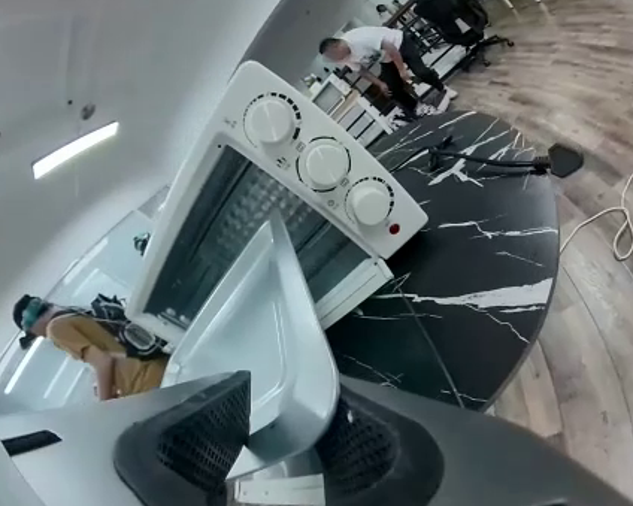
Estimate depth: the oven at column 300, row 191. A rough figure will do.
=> 0.22 m.
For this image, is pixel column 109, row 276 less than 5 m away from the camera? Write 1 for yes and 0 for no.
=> 1
